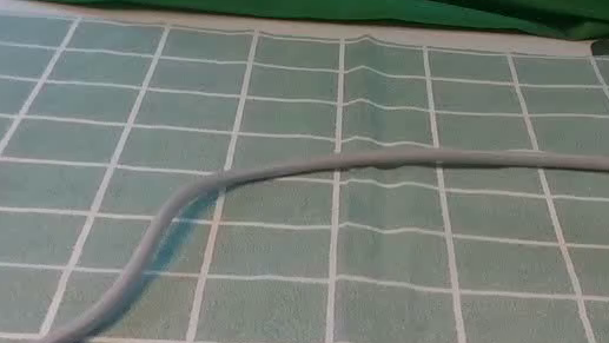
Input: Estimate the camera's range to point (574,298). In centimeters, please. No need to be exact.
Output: Approximately 41 cm.
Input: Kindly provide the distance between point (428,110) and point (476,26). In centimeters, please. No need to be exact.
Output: 12 cm or so.
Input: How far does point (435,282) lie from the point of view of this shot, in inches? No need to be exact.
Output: Approximately 16 in.
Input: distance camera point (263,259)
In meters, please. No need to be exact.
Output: Maybe 0.42 m.
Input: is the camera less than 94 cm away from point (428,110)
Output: yes
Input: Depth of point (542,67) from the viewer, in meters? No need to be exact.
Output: Close to 0.59 m.
